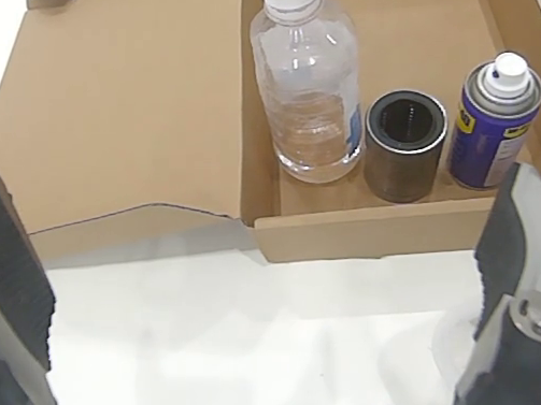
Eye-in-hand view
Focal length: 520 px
**In the actual world, the black cylinder at column 408, row 127 is how far from the blue spray can at column 498, row 123 in m?**
0.057

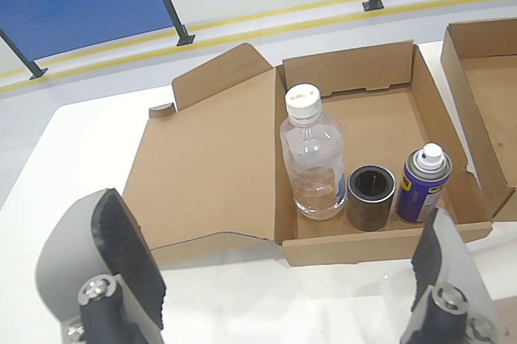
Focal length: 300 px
**In the actual world, the blue spray can at column 424, row 184 is how far from the short black tube at column 371, row 197 in m?**
0.053

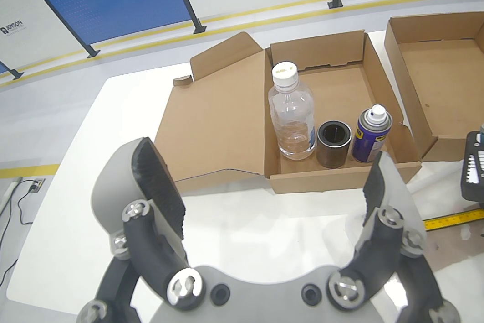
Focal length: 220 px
**In the actual world, the spray can at column 370, row 133 is how far from the black sleeve at column 334, row 137 in m?**
0.058

